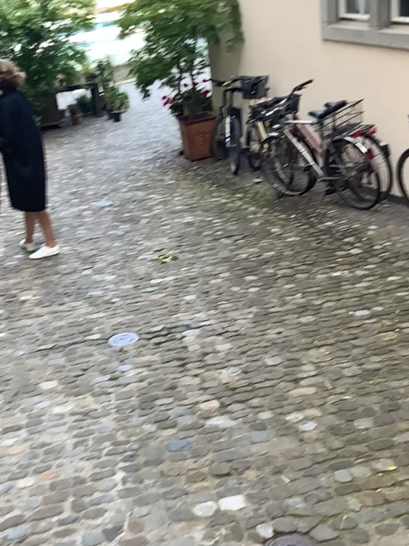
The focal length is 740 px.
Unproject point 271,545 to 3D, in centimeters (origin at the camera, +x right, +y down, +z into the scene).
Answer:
(24, 96, 259)

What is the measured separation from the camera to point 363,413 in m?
3.39

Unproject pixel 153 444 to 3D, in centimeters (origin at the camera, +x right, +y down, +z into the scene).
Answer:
(-23, 78, 333)

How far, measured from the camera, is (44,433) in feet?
11.5

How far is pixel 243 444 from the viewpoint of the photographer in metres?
3.26

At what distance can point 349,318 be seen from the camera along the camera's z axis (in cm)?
442

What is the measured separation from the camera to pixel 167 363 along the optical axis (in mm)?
4094

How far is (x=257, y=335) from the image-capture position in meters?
4.31

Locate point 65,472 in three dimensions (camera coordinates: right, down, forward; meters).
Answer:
(-0.60, 0.87, 3.17)

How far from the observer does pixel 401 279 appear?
4937 mm

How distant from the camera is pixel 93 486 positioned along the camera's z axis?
3048 millimetres

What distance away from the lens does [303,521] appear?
8.86 ft
